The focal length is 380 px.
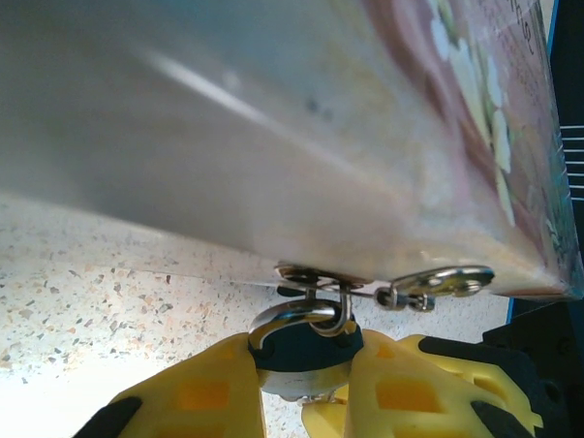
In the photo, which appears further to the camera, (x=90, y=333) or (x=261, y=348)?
(x=90, y=333)

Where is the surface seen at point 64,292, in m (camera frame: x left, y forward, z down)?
(0.077, 0.128, 0.025)

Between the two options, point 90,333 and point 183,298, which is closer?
point 90,333

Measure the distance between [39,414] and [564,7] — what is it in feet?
2.701

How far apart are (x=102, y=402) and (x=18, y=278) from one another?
57mm

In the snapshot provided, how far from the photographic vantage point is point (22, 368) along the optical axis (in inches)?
4.79

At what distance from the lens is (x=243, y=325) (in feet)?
0.612

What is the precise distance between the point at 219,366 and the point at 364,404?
0.096 ft

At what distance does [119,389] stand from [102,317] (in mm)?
31

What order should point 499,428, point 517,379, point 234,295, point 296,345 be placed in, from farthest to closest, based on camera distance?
point 234,295 → point 517,379 → point 296,345 → point 499,428

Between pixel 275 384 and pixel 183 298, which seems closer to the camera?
pixel 275 384

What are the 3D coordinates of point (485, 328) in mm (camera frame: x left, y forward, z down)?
(-255, 487, 143)

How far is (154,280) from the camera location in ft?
0.494

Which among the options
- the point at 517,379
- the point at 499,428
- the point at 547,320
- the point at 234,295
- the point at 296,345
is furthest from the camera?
the point at 234,295

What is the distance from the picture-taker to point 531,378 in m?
0.118

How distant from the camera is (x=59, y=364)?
0.129 m

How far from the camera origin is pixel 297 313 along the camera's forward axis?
0.080m

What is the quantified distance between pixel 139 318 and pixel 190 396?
9.4 cm

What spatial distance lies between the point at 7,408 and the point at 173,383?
0.092 m

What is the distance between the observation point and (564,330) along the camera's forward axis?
131 mm

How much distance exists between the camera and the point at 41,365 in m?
0.125

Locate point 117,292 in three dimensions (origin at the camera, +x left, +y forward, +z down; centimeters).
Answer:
(6.5, 14.1, 2.7)

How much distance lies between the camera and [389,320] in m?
0.293
